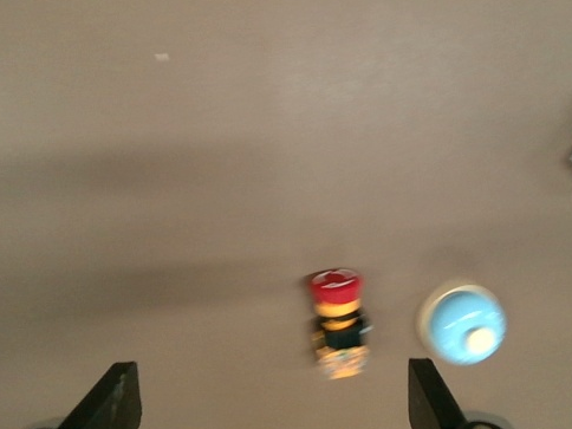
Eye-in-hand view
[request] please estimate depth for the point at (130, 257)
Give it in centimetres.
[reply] about 34.2 centimetres
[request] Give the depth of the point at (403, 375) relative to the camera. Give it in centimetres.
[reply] about 38.5 centimetres
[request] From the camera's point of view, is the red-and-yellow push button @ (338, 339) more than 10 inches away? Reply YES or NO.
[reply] YES
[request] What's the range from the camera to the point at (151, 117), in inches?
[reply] about 12.8 inches
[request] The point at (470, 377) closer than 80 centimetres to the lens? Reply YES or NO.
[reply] YES
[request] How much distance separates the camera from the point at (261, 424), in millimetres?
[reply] about 380 millimetres
